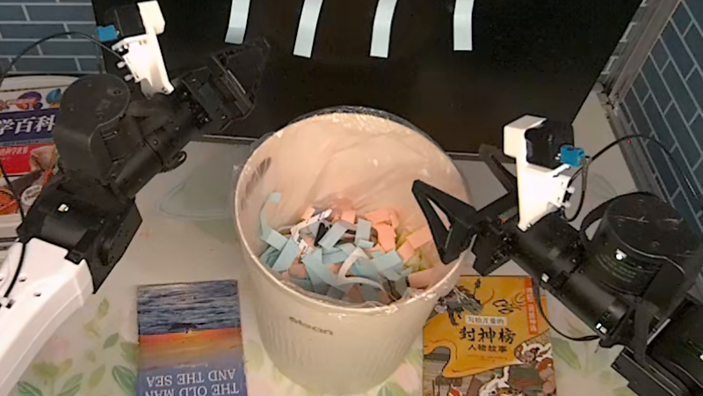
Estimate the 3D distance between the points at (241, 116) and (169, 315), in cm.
44.0
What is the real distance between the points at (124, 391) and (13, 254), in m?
0.43
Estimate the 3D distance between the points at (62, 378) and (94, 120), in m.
0.52
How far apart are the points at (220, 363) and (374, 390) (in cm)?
21.2
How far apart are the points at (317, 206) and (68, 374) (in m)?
0.41
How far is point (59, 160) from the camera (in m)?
0.53
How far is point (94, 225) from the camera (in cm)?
53.7
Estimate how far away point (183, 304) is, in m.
0.94
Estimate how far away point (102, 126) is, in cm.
50.9
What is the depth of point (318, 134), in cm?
79.7
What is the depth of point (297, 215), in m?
0.89
